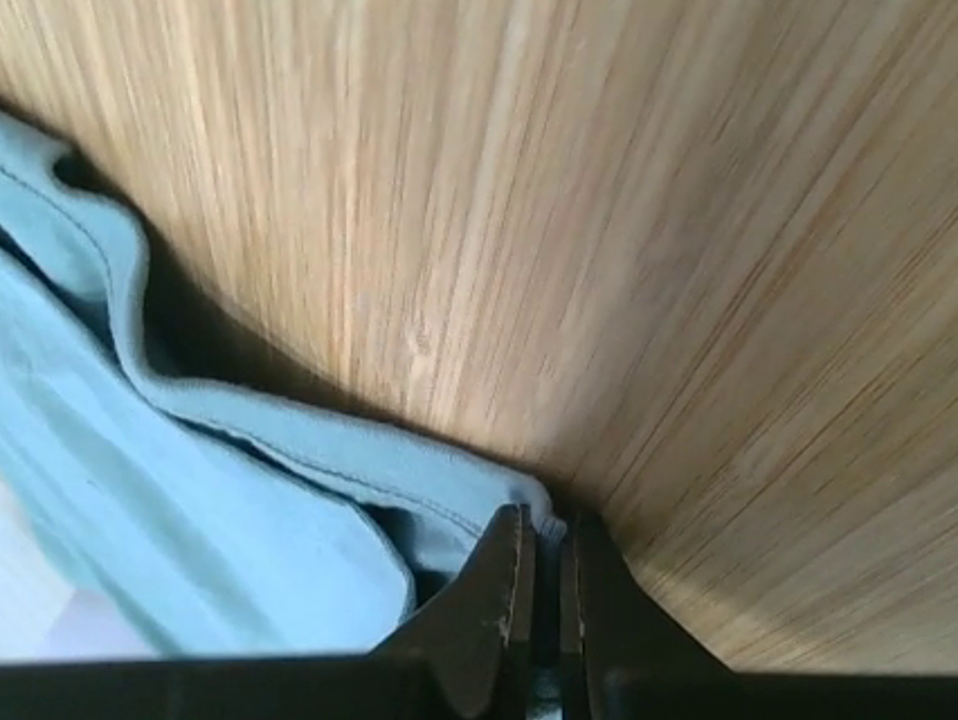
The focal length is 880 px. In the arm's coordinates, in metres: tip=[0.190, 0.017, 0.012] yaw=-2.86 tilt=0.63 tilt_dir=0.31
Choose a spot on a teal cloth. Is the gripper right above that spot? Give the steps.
Teal cloth: at (243, 520)
Going straight down, the gripper lands at: (558, 509)
Error right in the picture ≈ -0.097 m
Error up in the picture ≈ -0.079 m
Picture right, in the arm's axes = (cos(yaw), sin(yaw)) = (cos(-2.86), sin(-2.86)) = (-0.961, -0.278)
Picture up, in the arm's axes = (-sin(yaw), cos(yaw)) = (0.278, -0.961)
Move = error right × picture right + error up × picture up = -0.097 × (-0.961, -0.278) + (-0.079) × (0.278, -0.961) = (0.071, 0.103) m
Target = tip + move = (0.190, 0.017) + (0.071, 0.103) = (0.261, 0.120) m
Length of the move = √(0.071² + 0.103²) = 0.125 m
Lined up (within 0.02 m)? 0.125 ≥ 0.02, so no
